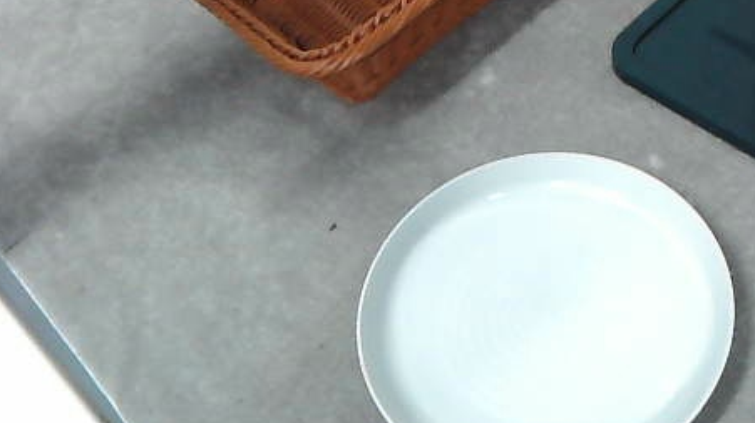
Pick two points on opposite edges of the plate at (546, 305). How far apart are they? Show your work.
True size ≈ 18.4 cm
Edge pixels: (359, 312), (732, 327)
Apparent size = √((732 - 359)² + (327 - 312)²) = 373 px
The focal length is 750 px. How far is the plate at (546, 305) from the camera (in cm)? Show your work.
Depth = focal length · true size / apparent size = 750 · 18.4 / 373 = 37.0 cm
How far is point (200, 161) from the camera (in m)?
0.49
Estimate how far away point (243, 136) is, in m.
0.49
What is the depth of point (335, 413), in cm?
38.4
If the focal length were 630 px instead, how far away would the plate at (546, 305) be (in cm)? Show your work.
Depth = focal length · true size / apparent size = 630 · 18.4 / 373 = 31.1 cm
